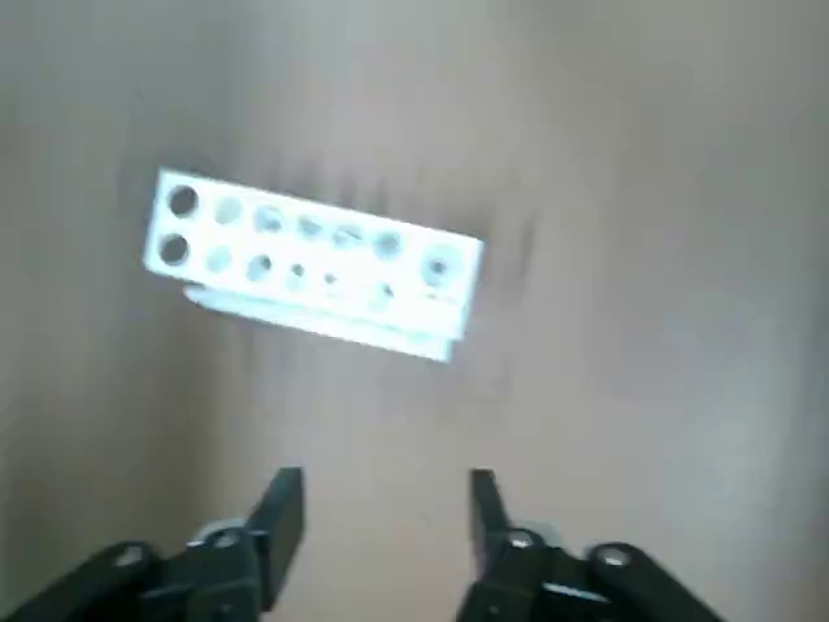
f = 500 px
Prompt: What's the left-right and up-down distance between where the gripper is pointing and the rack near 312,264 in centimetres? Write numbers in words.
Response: Six centimetres left; seven centimetres up

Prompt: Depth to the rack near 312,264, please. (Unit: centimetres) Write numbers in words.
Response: Thirty-five centimetres

